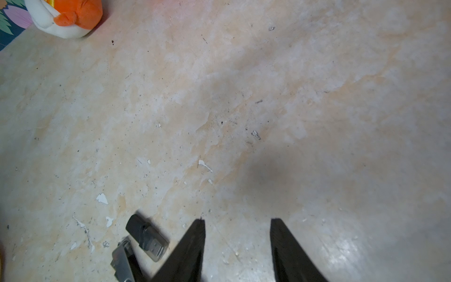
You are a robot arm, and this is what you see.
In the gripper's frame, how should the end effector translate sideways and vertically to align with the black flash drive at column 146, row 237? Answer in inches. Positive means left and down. (3.5, 3.0)
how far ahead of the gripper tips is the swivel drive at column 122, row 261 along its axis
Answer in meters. 0.032
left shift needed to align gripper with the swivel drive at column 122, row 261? Yes
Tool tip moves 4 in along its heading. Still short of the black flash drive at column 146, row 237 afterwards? No
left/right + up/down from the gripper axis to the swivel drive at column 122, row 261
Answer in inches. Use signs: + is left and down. (4.5, 3.8)
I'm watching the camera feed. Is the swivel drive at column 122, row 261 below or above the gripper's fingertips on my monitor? Below
